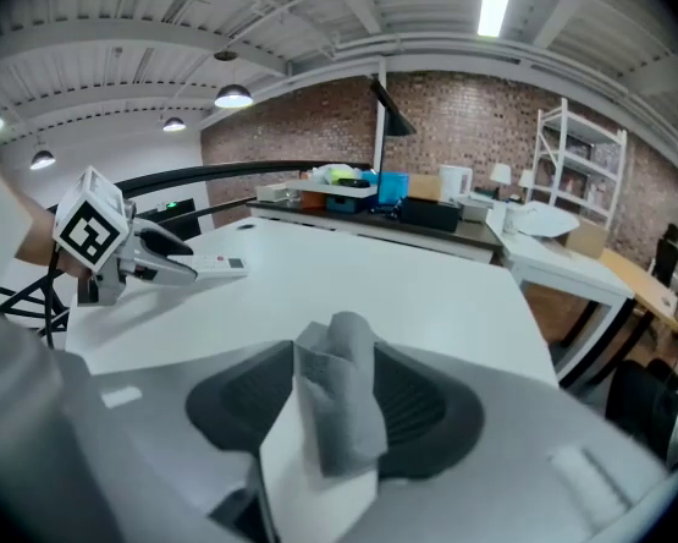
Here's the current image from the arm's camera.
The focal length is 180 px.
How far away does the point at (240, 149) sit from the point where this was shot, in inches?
135 in.
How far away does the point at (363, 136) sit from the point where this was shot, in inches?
90 in.
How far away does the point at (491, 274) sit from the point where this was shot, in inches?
13 in.
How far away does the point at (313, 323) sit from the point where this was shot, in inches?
9 in.
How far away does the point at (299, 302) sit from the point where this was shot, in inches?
10 in.
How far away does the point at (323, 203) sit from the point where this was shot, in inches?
31 in.
